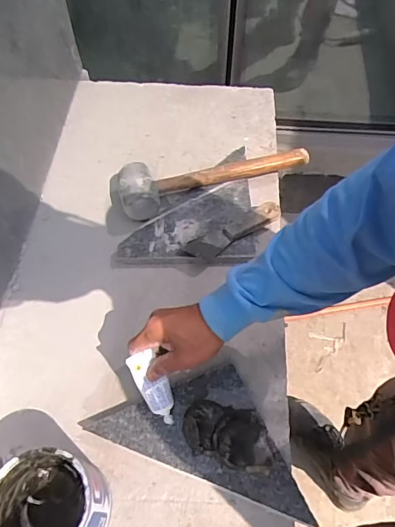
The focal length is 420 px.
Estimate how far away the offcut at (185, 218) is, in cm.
71.6
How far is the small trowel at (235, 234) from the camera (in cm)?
68.8
